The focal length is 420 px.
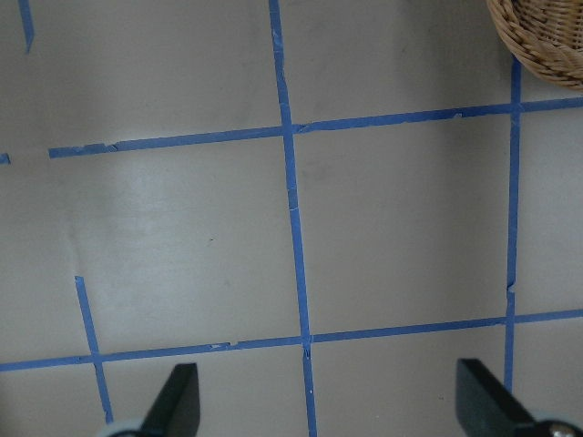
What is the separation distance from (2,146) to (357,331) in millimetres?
434

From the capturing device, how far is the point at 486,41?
0.42 metres

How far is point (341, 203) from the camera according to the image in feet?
1.49

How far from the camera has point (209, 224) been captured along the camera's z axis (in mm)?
457

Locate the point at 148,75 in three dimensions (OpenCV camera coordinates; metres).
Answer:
(-0.149, -0.141, 0.422)

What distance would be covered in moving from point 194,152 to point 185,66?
86 mm

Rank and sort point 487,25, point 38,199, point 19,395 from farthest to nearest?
point 19,395 → point 38,199 → point 487,25

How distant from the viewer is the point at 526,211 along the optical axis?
0.46m

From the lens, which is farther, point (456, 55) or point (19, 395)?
point (19, 395)

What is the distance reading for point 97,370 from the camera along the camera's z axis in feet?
1.63

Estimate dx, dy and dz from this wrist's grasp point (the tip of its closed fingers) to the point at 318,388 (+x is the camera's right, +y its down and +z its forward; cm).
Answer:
(1.5, 14.7, 34.5)

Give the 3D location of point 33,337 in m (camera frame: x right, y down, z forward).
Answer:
(-0.305, 0.141, 0.485)

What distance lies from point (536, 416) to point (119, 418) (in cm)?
51.1

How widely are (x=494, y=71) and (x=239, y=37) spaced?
10.18 inches

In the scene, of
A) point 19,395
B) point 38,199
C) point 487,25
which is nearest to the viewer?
point 487,25

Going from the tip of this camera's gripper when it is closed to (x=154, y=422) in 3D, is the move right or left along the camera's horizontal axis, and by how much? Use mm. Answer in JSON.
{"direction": "left", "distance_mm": 48}

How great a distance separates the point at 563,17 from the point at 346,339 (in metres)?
0.40

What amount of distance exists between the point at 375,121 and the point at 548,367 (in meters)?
0.36

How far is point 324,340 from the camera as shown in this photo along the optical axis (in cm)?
49.0

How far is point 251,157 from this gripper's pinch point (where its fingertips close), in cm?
31.2

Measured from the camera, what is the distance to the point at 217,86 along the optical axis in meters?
0.43

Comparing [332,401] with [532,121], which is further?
[332,401]

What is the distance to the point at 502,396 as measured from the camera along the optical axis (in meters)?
0.12

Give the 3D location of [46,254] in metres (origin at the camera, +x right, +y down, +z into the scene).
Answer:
(-0.276, 0.043, 0.463)

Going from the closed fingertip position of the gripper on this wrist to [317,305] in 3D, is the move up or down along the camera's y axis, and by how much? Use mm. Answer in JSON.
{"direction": "down", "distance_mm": 43}

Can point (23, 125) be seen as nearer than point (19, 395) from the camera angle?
Yes

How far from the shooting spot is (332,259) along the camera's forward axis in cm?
46.8
